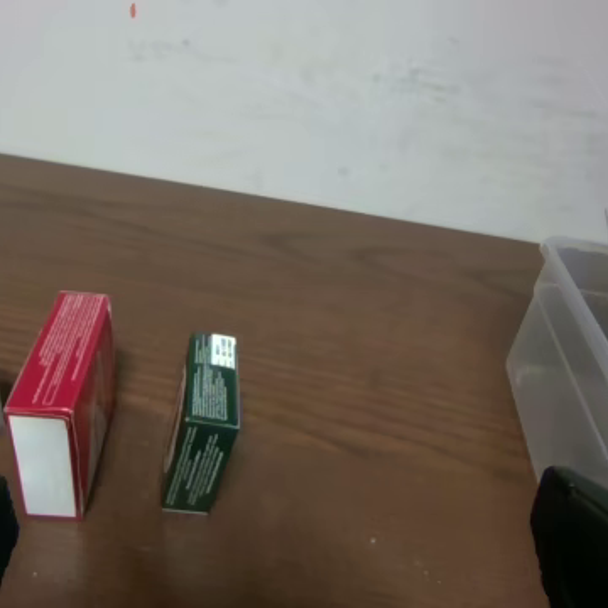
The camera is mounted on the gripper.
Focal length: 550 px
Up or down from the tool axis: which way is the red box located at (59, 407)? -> The gripper should go down.
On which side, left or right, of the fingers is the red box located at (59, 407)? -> Pretty sure it's left.
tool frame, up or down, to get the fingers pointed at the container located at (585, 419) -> You'd move down.
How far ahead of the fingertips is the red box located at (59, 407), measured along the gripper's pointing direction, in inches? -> Around 4.4in forward.
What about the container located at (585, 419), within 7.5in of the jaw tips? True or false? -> False.
